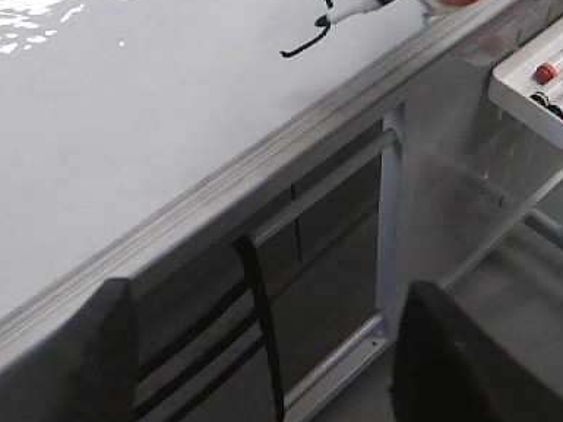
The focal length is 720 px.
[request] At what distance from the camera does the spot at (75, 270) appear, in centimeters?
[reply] About 31.5 cm from the camera.
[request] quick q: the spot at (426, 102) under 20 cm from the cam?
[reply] no
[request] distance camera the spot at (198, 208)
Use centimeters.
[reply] Somewhere near 33.8 cm.
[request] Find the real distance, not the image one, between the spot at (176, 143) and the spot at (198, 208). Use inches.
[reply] They're about 1.3 in apart.
